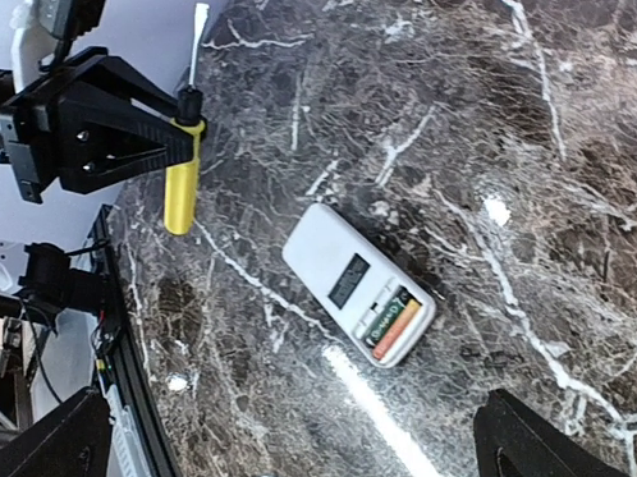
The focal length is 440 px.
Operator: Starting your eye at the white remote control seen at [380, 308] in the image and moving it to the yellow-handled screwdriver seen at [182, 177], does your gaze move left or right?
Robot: Left
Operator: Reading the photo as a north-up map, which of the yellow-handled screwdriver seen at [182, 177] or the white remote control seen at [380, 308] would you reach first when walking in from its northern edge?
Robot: The yellow-handled screwdriver
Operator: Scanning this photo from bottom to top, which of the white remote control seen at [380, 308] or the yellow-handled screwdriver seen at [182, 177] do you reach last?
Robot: The yellow-handled screwdriver
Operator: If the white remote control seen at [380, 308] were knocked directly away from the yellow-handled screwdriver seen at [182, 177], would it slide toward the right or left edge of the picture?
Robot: Right
